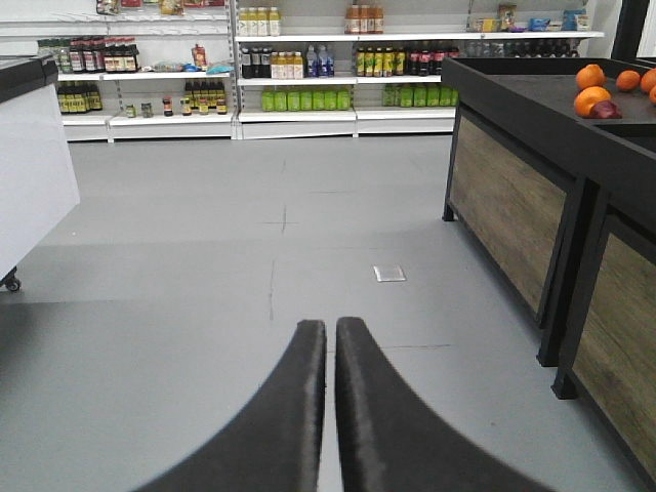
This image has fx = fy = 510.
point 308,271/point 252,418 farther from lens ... point 308,271
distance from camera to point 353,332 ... 0.11 metres
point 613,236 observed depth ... 1.14 metres
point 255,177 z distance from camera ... 3.18 metres
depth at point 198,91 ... 4.01 metres
